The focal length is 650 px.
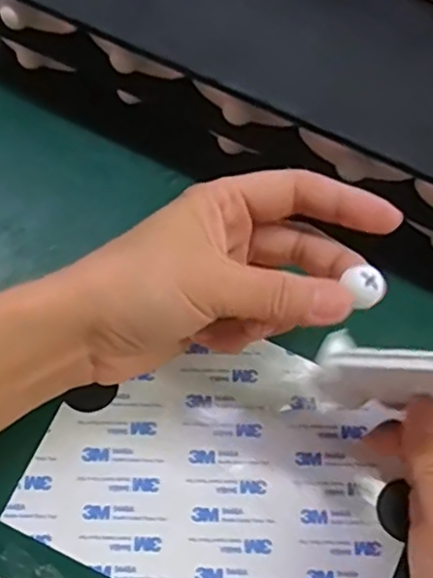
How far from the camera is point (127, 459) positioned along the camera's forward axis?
304mm

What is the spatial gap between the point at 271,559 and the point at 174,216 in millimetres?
160

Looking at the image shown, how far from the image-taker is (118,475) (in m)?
0.30

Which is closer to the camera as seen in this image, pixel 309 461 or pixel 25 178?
pixel 309 461

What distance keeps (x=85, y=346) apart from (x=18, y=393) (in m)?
0.04

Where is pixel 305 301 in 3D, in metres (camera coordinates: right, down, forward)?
(0.033, 0.006, 0.262)

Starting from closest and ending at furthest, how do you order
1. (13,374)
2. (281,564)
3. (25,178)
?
(13,374) < (281,564) < (25,178)

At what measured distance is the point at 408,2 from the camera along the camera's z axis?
35.0 centimetres

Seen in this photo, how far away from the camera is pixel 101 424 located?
30.9cm

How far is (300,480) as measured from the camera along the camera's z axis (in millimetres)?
310

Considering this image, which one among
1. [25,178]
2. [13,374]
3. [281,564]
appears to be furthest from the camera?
[25,178]

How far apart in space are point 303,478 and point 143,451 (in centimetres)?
7.8

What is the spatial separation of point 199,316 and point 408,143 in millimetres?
139

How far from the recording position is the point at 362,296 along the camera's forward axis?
0.27m

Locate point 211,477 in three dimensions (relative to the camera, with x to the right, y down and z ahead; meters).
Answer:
(-0.003, 0.090, 0.305)

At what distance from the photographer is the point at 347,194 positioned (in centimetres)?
28.3

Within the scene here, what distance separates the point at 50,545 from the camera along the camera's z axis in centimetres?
28.3

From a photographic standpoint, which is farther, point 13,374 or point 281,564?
point 281,564

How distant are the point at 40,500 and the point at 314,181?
0.19m

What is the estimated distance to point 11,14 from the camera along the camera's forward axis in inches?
13.53

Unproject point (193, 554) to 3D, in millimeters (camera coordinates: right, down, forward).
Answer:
(-10, 122, 289)

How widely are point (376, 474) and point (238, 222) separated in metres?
0.14
